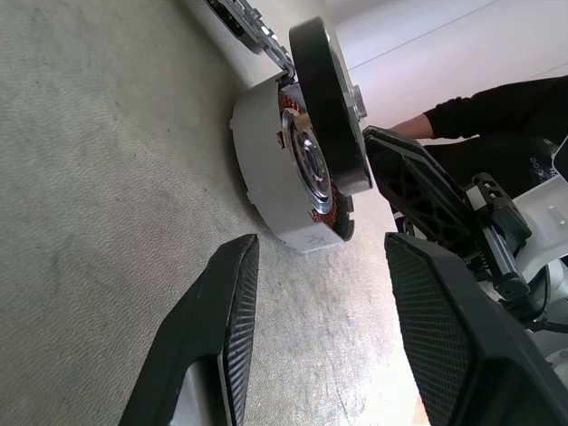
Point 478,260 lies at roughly 0.20 metres from the camera.
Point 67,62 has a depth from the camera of 0.10 metres.
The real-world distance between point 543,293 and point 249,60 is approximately 0.23 metres.
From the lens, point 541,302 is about 0.22 metres away.
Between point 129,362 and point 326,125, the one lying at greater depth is point 326,125.
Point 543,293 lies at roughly 0.22 metres from the camera.
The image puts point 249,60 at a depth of 0.21 metres.
